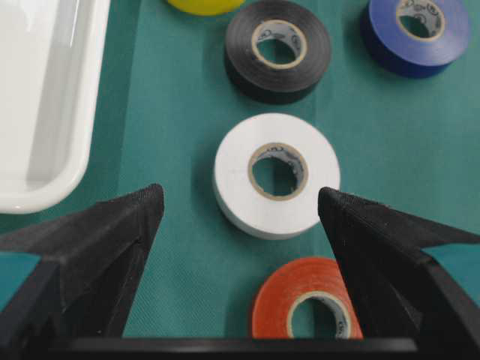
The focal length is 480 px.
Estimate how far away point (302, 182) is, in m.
0.286
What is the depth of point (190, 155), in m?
0.300
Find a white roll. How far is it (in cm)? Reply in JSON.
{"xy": [282, 136], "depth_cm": 29.3}
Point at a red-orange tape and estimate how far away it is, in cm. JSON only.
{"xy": [309, 277], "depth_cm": 26.7}
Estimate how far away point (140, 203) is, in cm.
14.1
